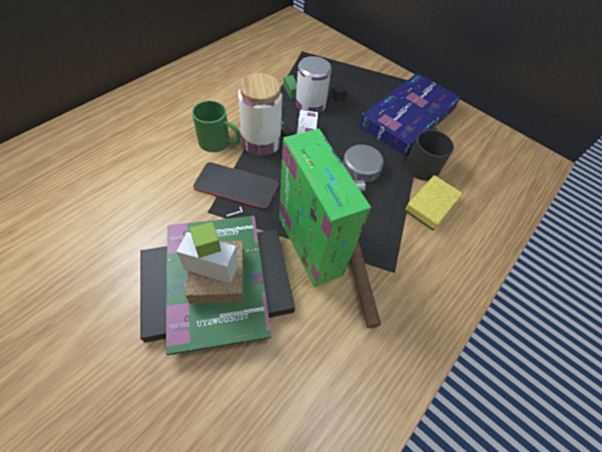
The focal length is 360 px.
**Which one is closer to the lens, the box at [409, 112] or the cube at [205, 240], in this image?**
cube

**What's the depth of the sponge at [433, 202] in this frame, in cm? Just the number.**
73.2

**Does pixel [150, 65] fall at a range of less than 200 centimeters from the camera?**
Yes

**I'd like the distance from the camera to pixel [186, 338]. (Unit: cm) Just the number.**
54.5

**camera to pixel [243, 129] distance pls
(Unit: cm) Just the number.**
75.1

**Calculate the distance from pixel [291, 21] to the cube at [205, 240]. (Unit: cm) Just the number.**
89.9

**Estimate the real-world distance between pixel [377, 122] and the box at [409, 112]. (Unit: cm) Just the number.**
9.3

